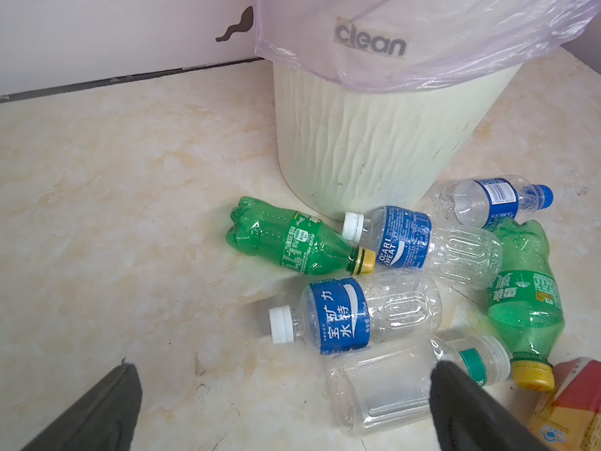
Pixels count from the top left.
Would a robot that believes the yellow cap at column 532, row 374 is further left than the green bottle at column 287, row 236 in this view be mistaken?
Yes.
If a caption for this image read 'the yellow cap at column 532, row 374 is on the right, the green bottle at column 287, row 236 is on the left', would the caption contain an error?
No.
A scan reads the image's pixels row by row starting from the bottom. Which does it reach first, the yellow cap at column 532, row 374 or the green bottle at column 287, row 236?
The yellow cap.
